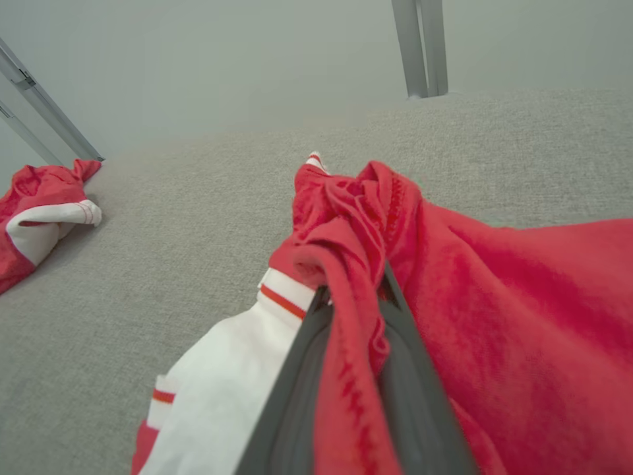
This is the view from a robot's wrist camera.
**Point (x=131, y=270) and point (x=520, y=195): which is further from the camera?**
Point (x=131, y=270).

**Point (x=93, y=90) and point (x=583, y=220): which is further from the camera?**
Point (x=93, y=90).

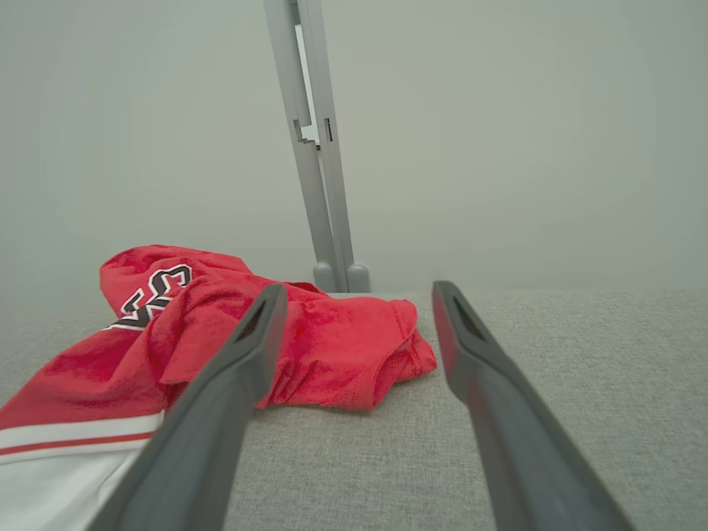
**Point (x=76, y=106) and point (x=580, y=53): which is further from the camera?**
Point (x=76, y=106).

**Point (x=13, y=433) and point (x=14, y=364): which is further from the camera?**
Point (x=14, y=364).

